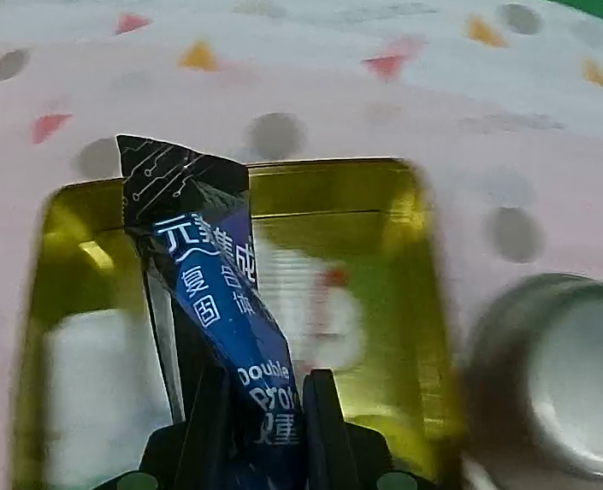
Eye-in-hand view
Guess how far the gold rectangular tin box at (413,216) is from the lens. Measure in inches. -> about 9.0 inches
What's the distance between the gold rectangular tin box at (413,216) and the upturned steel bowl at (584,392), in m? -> about 0.106 meters
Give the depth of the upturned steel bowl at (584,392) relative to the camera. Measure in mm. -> about 188 millimeters
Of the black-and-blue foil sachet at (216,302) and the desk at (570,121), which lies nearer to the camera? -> the black-and-blue foil sachet
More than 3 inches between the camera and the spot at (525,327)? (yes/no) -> yes
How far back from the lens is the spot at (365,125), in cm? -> about 29.8 centimeters
